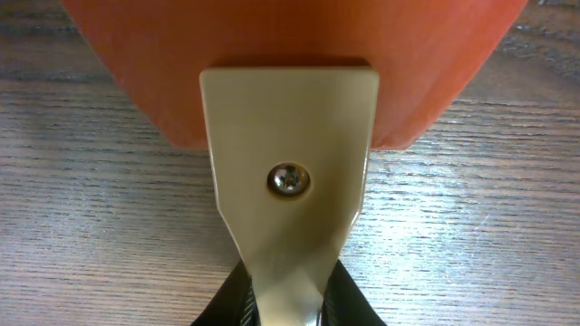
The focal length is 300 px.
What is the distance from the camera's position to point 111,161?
0.275ft

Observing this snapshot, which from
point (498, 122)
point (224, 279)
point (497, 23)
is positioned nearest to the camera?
point (497, 23)

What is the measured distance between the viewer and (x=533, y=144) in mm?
78

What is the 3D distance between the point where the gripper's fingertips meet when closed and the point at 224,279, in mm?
24

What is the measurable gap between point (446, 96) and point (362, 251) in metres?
0.055

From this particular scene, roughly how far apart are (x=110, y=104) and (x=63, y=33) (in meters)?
0.018

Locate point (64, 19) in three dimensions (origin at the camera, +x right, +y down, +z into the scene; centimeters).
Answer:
(-5.2, -3.3, 6.8)

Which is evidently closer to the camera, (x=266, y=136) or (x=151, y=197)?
(x=266, y=136)

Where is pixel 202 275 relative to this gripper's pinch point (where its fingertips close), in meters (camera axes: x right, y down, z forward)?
(-0.029, 0.005, 0.007)

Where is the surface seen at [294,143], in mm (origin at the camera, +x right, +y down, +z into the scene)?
(1, -4, 61)

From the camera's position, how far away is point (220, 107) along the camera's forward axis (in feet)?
0.192

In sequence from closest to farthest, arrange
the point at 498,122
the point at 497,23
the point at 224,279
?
the point at 497,23
the point at 498,122
the point at 224,279

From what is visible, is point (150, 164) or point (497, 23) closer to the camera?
point (497, 23)

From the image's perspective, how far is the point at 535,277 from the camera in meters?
0.098

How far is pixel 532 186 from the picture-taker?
84 millimetres

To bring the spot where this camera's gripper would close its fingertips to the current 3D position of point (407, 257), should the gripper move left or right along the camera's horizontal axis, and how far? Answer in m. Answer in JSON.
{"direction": "right", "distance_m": 0.039}

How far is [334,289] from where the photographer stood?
0.070m

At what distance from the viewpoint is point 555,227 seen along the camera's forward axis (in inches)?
3.52

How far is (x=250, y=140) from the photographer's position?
61 mm

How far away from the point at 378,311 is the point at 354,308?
55 mm

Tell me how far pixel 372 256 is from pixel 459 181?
35 mm

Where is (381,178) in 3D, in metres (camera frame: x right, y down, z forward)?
(0.027, 0.005, 0.084)

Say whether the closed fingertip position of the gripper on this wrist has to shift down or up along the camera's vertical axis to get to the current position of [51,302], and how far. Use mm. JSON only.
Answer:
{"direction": "down", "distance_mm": 18}

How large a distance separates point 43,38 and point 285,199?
2.76 inches

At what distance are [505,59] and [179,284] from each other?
118 millimetres

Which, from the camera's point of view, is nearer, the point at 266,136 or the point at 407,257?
the point at 266,136

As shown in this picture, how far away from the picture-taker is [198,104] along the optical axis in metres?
0.062
